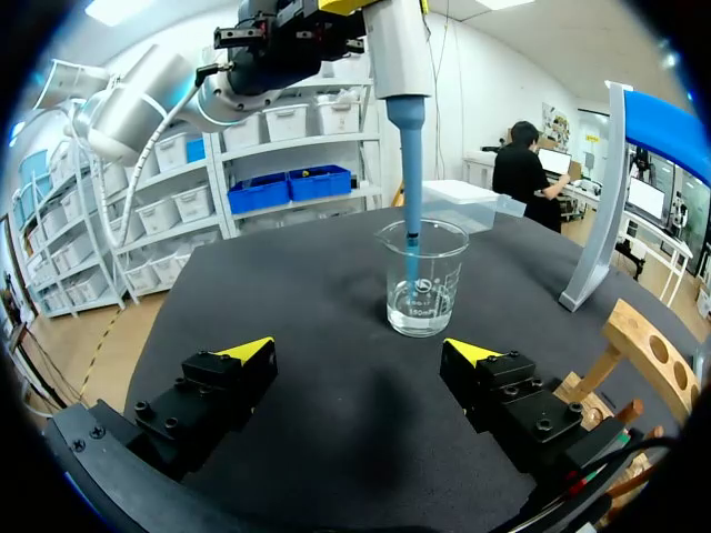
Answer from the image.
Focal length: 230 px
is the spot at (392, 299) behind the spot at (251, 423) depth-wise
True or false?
True
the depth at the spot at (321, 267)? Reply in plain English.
Looking through the camera, the spot at (321, 267) is about 297 millimeters away.
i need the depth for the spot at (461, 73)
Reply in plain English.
The depth at the spot at (461, 73) is 1888 millimeters.
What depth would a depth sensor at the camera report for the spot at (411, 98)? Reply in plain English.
The z-distance from the camera to the spot at (411, 98) is 98 millimeters.
